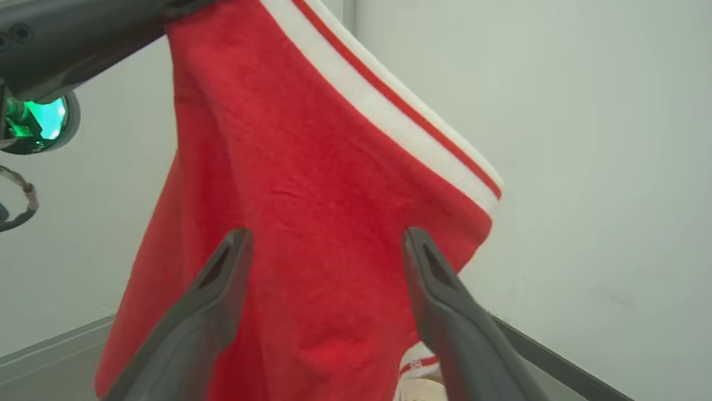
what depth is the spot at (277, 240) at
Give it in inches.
The spot at (277, 240) sits about 5.1 in away.
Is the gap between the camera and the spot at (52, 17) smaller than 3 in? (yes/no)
No
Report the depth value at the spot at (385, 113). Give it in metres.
Roughly 0.132 m from the viewpoint.
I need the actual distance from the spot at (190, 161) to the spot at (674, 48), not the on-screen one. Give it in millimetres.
Around 567 mm, point to point.
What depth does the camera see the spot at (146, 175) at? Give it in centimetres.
I'd say 64.8 cm.
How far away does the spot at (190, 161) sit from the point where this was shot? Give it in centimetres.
13.3 cm.
